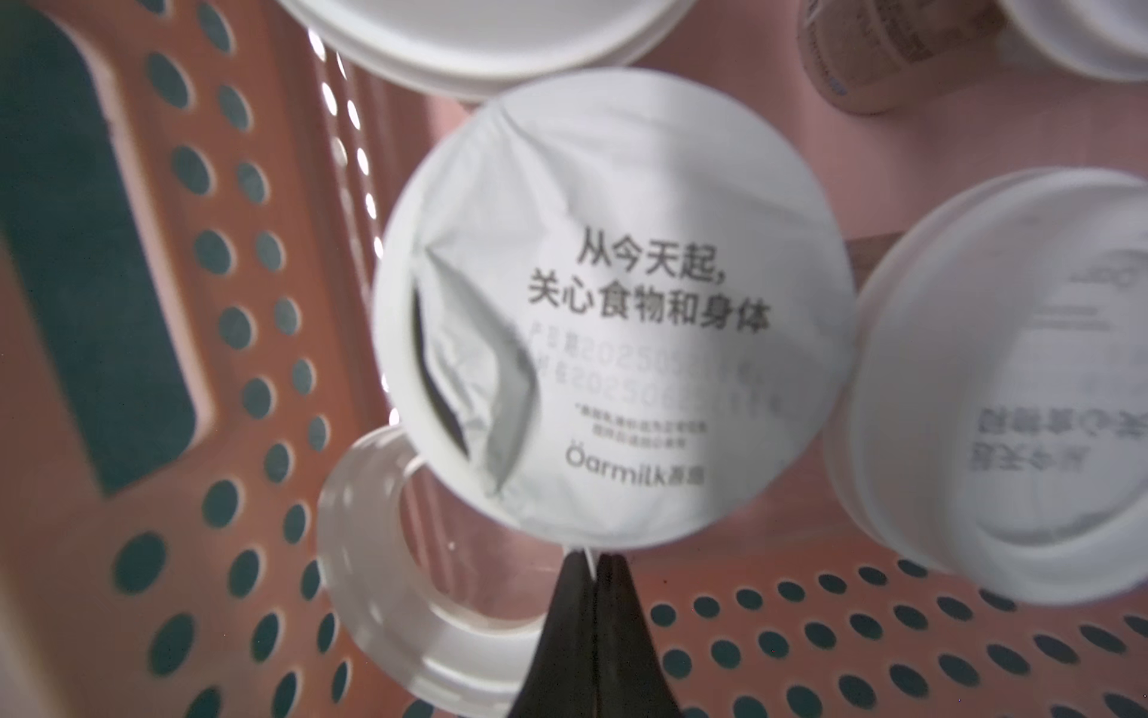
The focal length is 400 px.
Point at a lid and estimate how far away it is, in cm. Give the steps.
Location: (616, 245)
Opposite edges: (512, 91), (711, 523)
Size in the image = √((711 - 512)² + (523 - 91)²) = 476 px
Real size ≈ 7.5 cm
Depth = focal length × real size / size in the image = 400 × 7.5 / 476 = 6.3 cm
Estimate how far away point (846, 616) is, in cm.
14.1
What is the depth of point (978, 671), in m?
0.121
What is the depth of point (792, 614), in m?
0.142
